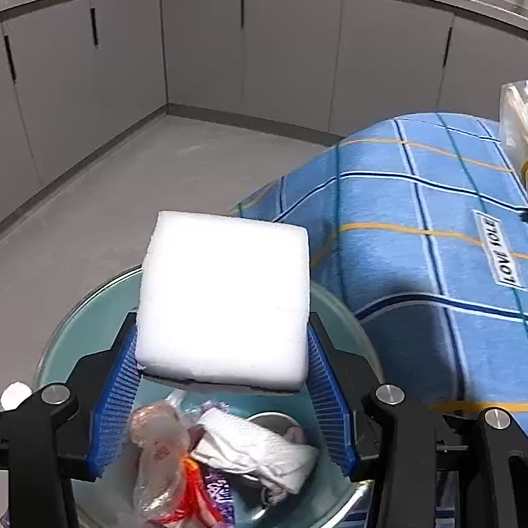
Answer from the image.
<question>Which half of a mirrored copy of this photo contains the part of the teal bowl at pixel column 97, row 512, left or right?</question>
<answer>right</answer>
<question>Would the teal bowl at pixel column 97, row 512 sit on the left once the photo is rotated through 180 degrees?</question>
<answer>no</answer>
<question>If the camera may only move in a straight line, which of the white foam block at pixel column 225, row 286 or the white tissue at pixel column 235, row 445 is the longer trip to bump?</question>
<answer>the white tissue</answer>
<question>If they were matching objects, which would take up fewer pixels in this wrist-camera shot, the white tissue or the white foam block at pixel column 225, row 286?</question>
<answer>the white tissue</answer>
